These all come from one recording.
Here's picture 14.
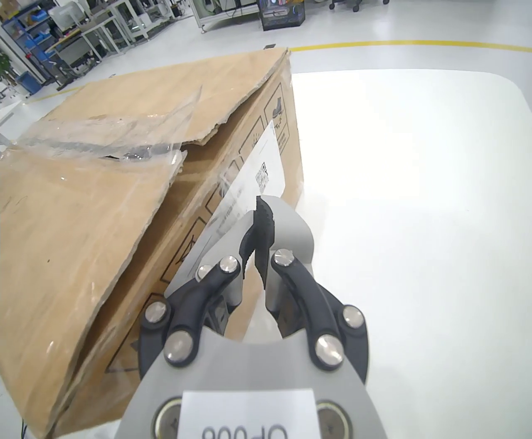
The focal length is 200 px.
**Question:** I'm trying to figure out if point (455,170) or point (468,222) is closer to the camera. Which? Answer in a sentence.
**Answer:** Of point (455,170) and point (468,222), the camera is closer to point (468,222).

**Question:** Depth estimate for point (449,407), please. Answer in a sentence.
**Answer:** From where the picture was taken, point (449,407) is about 130 mm away.

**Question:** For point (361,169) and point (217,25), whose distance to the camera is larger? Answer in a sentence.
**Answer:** Comparing point (217,25) and point (361,169), the more distant object is point (217,25).

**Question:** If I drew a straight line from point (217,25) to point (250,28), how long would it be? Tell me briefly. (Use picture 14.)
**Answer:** Between point (217,25) and point (250,28), the distance is 847 mm.

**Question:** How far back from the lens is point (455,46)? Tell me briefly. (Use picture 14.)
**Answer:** The scene depth at point (455,46) is 1294 mm.

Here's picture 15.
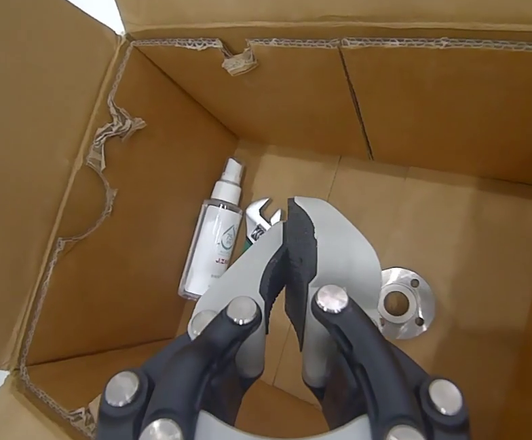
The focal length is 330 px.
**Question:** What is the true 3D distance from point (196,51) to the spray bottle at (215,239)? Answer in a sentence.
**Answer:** The real-world distance between point (196,51) and the spray bottle at (215,239) is approximately 152 mm.

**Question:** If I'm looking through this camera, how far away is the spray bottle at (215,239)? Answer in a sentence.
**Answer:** The range from the camera to the spray bottle at (215,239) is 294 mm.

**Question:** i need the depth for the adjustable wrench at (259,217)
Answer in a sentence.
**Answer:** Along the camera's viewing axis, the adjustable wrench at (259,217) is 307 mm out.

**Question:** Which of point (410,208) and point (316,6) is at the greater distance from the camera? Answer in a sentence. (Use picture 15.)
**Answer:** Measured from the camera, the farther of point (410,208) and point (316,6) is point (410,208).

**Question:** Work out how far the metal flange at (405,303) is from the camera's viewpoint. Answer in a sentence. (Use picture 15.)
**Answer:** The metal flange at (405,303) is at a depth of 246 mm.

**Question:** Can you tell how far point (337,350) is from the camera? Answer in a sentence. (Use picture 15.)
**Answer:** Relative to the camera, point (337,350) sits at a depth of 82 mm.

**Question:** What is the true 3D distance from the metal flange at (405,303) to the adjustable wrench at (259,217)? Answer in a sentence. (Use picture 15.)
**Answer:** Going straight from the metal flange at (405,303) to the adjustable wrench at (259,217) covers 147 mm.

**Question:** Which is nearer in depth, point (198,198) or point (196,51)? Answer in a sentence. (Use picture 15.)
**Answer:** In the depth comparison of point (198,198) and point (196,51), the closer one is point (196,51).

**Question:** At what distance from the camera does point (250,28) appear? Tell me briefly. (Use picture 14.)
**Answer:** The range from the camera to point (250,28) is 2366 mm.

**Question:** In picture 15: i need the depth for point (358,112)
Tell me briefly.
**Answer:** The distance from the camera to point (358,112) is 211 mm.

